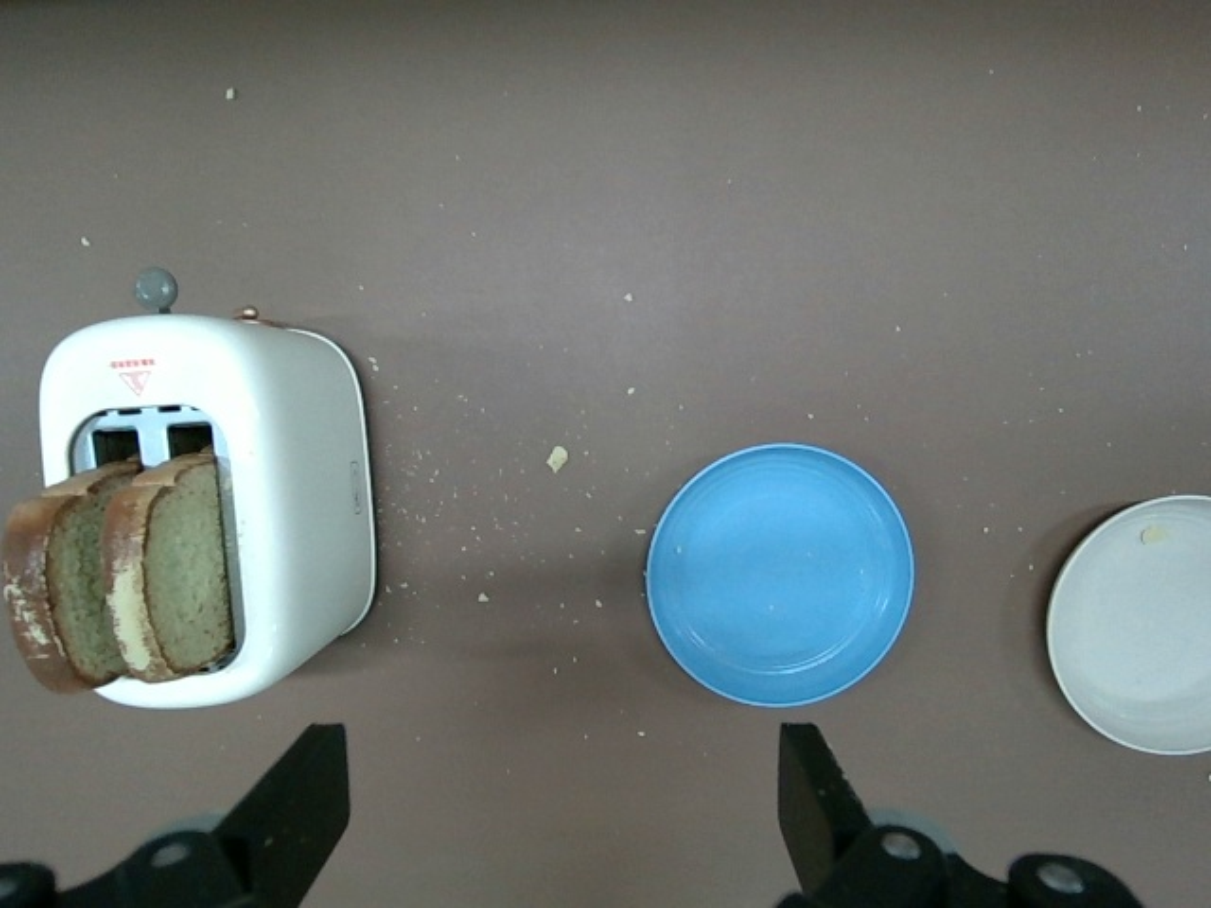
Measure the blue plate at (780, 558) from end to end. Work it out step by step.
True size: about 19.6 cm
Opposite edges: (648, 576), (912, 576)
Size in pixels = 912 - 648 = 264 px
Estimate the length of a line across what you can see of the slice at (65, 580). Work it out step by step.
True size: about 10.2 cm
Opposite edges: (57, 691), (73, 478)
Size in pixels = sqrt((73 - 57)^2 + (691 - 478)^2) = 214 px
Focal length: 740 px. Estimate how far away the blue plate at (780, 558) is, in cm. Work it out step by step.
Distance from the camera = focal length * true size / size in pixels = 740 * 19.6 / 264 = 54.9 cm
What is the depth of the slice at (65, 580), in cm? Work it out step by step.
Distance from the camera = focal length * true size / size in pixels = 740 * 10.2 / 214 = 35.3 cm
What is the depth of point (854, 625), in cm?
55.9
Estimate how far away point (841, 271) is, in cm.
54.7
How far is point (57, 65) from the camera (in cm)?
53.5
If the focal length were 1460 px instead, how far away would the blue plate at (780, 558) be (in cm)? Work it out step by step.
Distance from the camera = focal length * true size / size in pixels = 1460 * 19.6 / 264 = 108.4 cm
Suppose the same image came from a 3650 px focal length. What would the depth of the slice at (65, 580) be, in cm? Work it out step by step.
Distance from the camera = focal length * true size / size in pixels = 3650 * 10.2 / 214 = 174.0 cm
